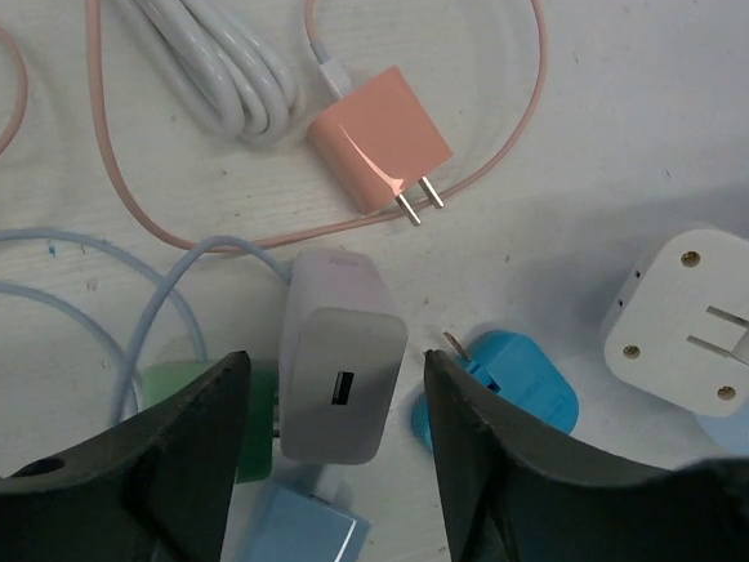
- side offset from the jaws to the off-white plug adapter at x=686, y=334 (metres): 0.124 to the right
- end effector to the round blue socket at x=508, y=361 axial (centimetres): 3.4
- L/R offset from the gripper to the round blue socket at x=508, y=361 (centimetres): 6.9 to the right
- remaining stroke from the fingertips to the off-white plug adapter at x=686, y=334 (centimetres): 2.2
